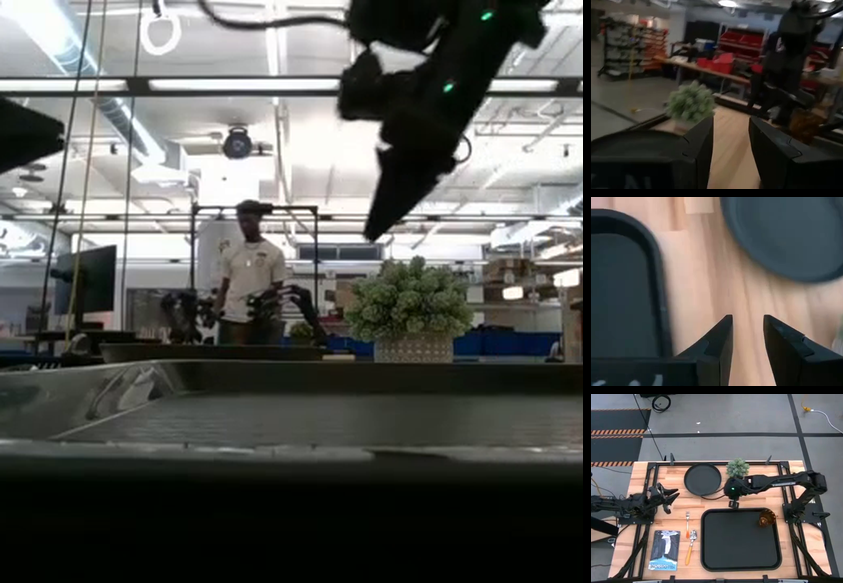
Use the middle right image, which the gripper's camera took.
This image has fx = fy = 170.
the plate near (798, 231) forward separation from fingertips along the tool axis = 20.7 cm
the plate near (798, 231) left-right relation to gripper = right
